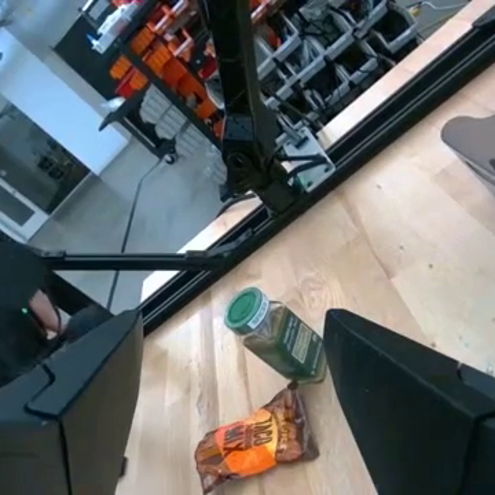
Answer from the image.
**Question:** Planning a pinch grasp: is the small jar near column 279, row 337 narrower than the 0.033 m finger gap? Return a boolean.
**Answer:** false

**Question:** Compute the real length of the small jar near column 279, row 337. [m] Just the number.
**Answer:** 0.113

